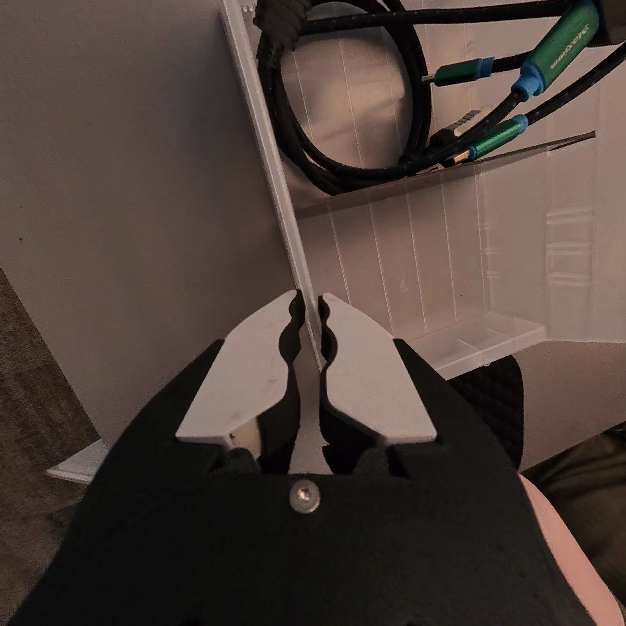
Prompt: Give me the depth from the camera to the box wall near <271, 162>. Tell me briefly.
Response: Estimated at 0.108 m.

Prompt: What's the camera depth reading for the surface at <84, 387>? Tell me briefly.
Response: I'd estimate 0.190 m.

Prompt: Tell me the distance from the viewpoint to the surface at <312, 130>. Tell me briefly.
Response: It's 0.192 m away.

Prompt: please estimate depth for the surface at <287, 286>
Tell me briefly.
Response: It's roughly 0.212 m from the lens.

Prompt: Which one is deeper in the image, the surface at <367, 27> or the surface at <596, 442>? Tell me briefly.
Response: Farther: the surface at <596, 442>

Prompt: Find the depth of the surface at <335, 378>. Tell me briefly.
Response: The depth is 0.080 m.

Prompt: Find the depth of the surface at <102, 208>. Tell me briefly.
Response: Somewhere near 0.171 m.

